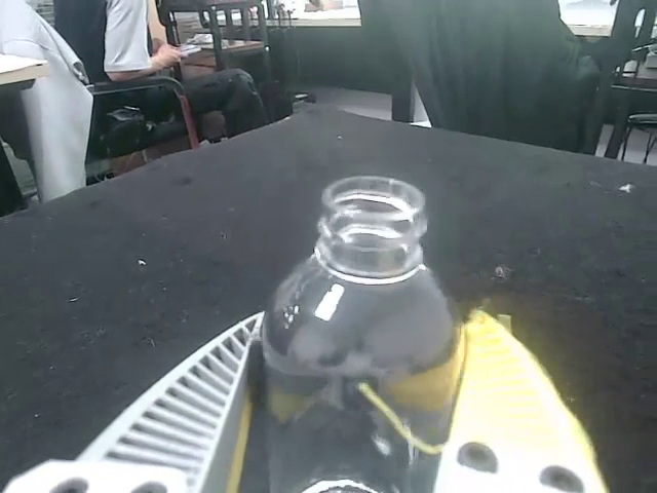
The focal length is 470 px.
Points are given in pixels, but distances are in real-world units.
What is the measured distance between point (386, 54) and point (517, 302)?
0.511 m

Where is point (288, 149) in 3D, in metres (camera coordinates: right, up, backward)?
(-0.028, 0.089, -0.449)

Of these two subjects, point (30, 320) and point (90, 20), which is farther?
point (90, 20)

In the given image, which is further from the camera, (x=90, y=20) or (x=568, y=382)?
(x=90, y=20)

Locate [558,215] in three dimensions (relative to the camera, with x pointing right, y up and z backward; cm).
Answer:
(16.1, 1.8, -31.2)

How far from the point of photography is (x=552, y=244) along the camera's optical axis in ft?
0.924

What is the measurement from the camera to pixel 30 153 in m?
1.351

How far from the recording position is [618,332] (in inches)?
8.45

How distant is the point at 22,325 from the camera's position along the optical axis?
240 mm

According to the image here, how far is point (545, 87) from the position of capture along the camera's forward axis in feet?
2.505

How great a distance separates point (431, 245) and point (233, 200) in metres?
0.156

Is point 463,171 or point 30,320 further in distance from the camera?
point 463,171

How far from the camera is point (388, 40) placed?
25.00 inches

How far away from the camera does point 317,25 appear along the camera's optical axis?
6.657 ft

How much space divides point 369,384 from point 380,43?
64.9 centimetres

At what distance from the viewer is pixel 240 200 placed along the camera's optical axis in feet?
1.166

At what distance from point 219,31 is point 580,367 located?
2015 mm
